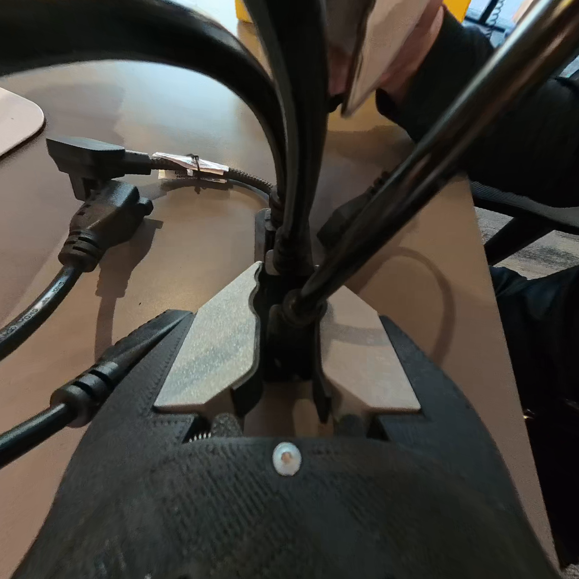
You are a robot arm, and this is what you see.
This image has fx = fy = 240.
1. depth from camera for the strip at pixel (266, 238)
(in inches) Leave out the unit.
5.4
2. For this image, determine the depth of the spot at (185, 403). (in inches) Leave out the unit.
2.5
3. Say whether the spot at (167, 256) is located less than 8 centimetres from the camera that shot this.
no
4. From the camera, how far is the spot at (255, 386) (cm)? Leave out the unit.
7.3
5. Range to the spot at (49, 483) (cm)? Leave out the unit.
11.7
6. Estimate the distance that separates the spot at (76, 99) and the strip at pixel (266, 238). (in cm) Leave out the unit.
24.6
